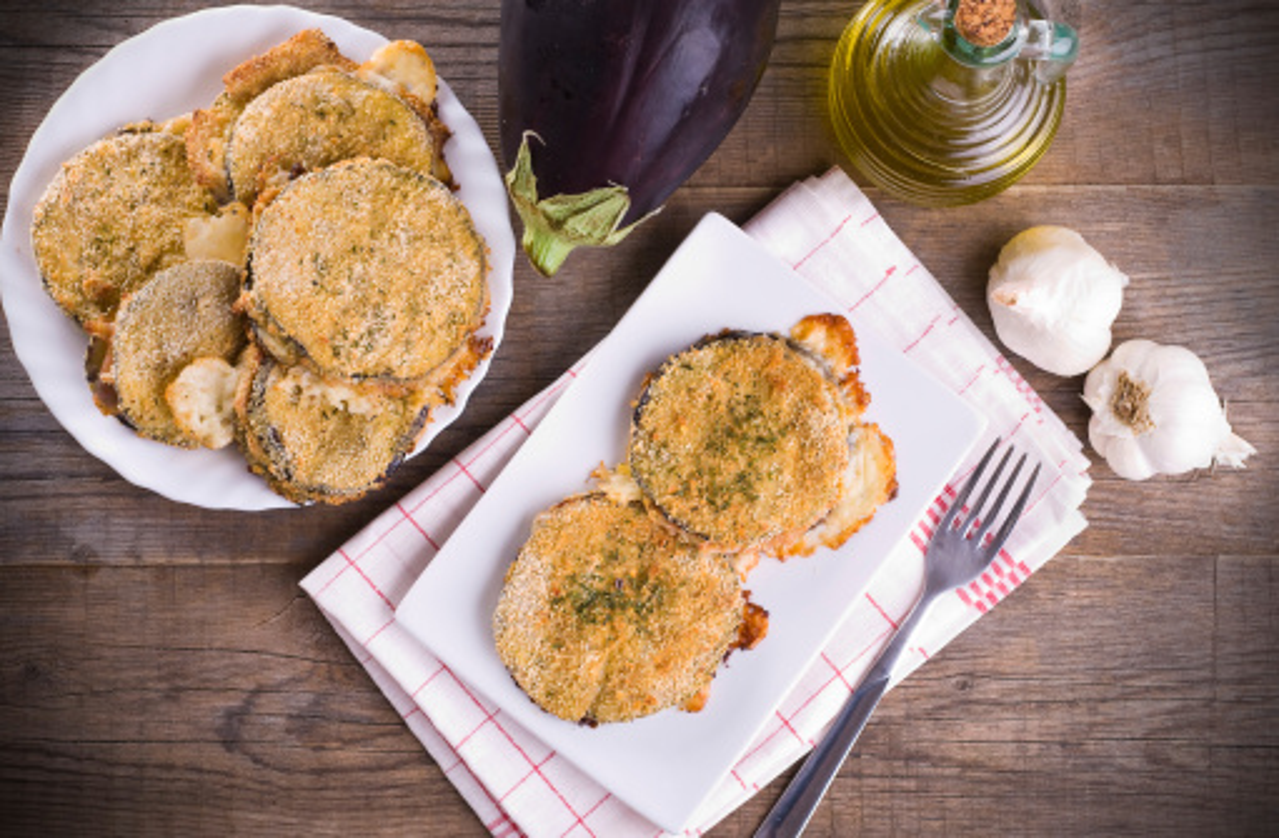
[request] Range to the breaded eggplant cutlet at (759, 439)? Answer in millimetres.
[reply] about 549 millimetres
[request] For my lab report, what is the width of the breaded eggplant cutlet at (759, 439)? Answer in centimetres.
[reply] about 8.3 centimetres
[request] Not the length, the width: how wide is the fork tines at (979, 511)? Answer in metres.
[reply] about 0.025 metres
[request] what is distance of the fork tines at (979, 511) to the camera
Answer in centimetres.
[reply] about 58.4 centimetres
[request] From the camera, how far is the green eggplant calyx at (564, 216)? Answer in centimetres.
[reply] about 50.4 centimetres
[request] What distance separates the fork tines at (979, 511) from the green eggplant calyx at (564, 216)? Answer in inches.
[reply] about 8.2 inches
